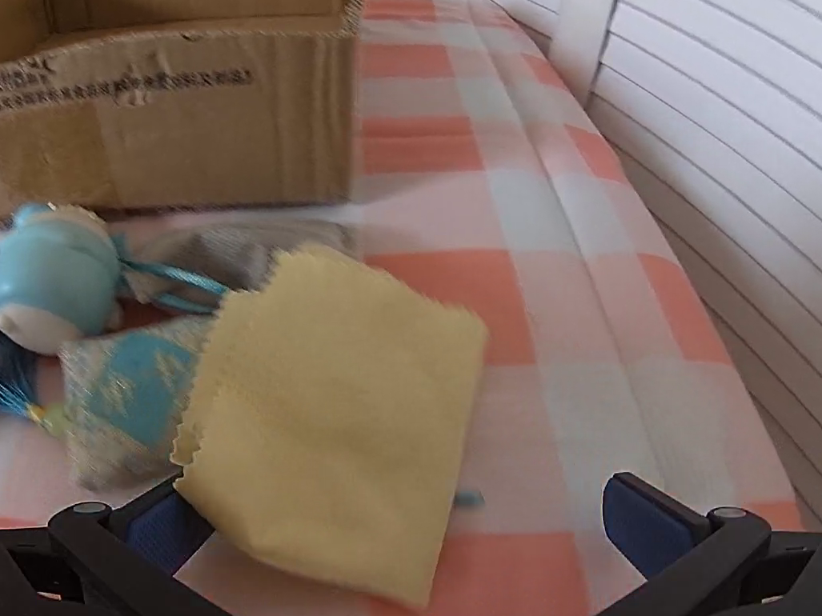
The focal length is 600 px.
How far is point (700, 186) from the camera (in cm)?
33.0
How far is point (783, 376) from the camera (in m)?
0.31
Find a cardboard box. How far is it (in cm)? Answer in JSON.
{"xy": [191, 74], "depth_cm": 18.3}
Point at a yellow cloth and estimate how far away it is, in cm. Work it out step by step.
Pixel: (320, 438)
Endpoints: (195, 378), (461, 453)
Size in the image = √((461 − 195)² + (453 − 378)²) = 276 px
Actual size ≈ 7.1 cm
Distance = focal length × actual size / size in the image = 600 × 7.1 / 276 = 15.4 cm
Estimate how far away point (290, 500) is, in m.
0.13
